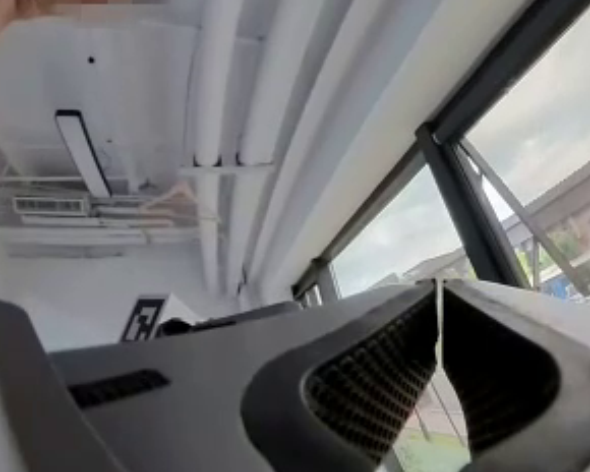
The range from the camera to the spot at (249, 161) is 1422 mm.
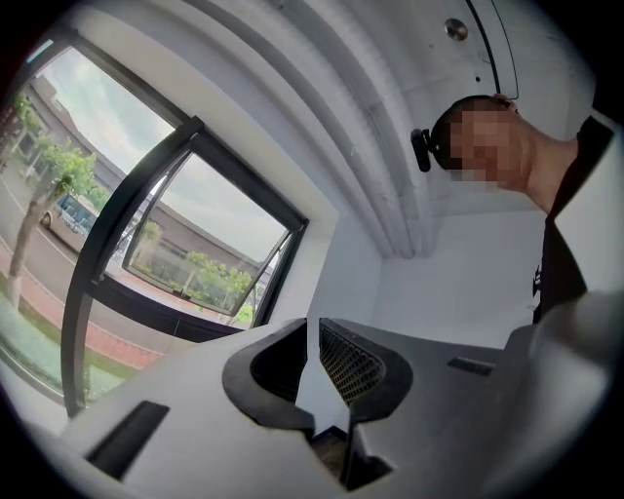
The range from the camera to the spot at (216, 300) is 861 mm.
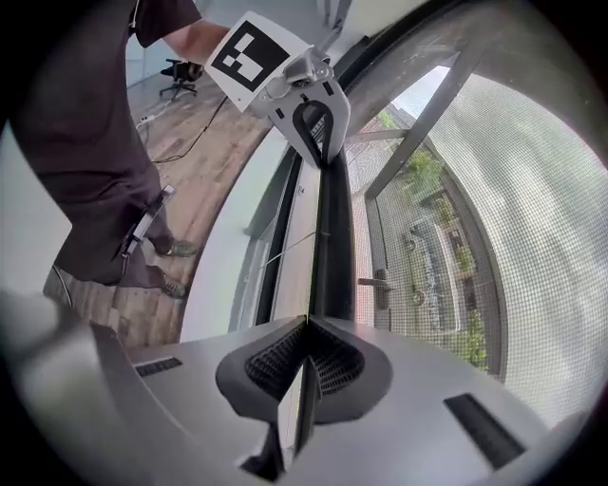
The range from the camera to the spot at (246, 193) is 1231 mm.
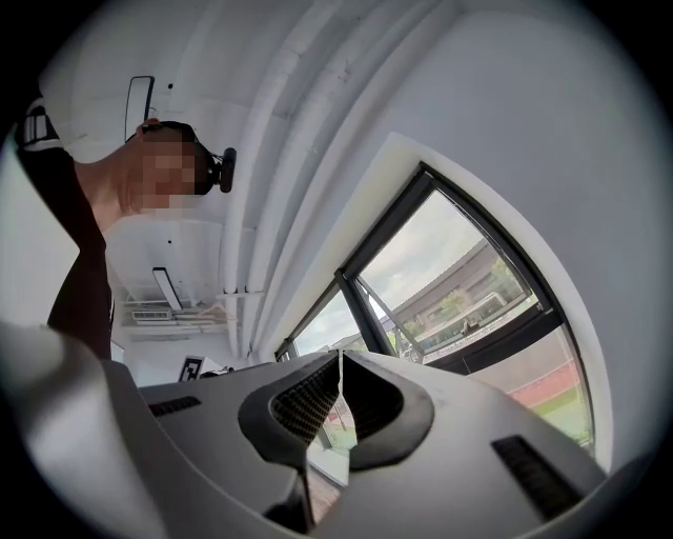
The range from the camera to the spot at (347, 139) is 664 mm.
